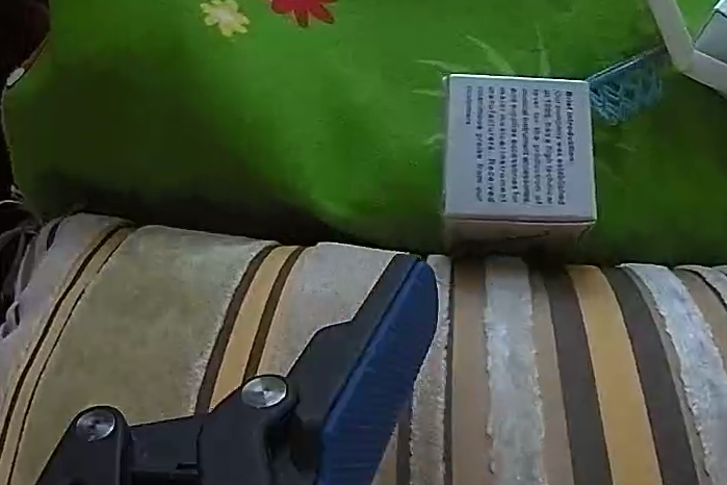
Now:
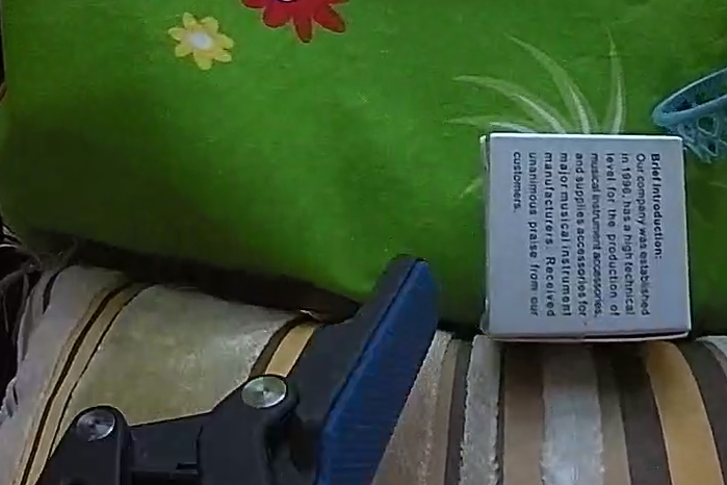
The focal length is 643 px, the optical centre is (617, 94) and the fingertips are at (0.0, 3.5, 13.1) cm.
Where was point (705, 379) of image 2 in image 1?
[626, 301]
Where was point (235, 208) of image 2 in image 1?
[244, 147]
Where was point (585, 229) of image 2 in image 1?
[517, 140]
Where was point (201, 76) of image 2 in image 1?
[224, 41]
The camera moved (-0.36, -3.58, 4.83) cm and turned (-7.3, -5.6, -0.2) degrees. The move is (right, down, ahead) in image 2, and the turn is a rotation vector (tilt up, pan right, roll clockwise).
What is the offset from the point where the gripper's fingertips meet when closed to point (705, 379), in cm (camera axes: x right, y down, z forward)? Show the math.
In image 1: (626, 301)
Lens distortion: too large to triangulate
Estimated depth ≈ 13.6 cm
Right of the camera ≈ 2.0 cm
Down from the camera ≈ 6.5 cm
Offset = (right, down, depth) − fingertips = (2.0, 6.5, 13.6) − (0.0, 3.5, 13.1) = (2.0, 3.0, 0.5) cm
If I closed now, would that point be between the fingertips? no
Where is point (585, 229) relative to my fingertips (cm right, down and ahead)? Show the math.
In image 1: (517, 140)
Lens distortion: small
Without the rotation = (517, 140) rotated by (7.3, 5.6, 0.2) degrees = (581, 58)
Parallax in y = 58 − 229 = -171 px
Pixels from centre = 58 − 94 = -36 px
Depth = (focal length × move down − pixels from centre × move ahead) ÷ parallax = (643 × (-3.58) − (-36) × 4.83) ÷ (-171) = (-2301.94 − (-173.88)) ÷ (-171) = -2128.06 ÷ (-171) = 12.4 cm
Right of the camera = (x − centre x) × depth ÷ focal length = (585 − 617) × 12.4 ÷ 643 = -0.6 cm
Down from the camera = (y − centre y) × depth ÷ focal length = (229 − 94) × 12.4 ÷ 643 = 2.6 cm
Offset = (right, down, depth) − fingertips = (-0.6, 2.6, 12.4) − (0.0, 3.5, 13.1) = (-0.6, -0.9, -0.7) cm
If I closed now, would that point be between the fingertips? yes
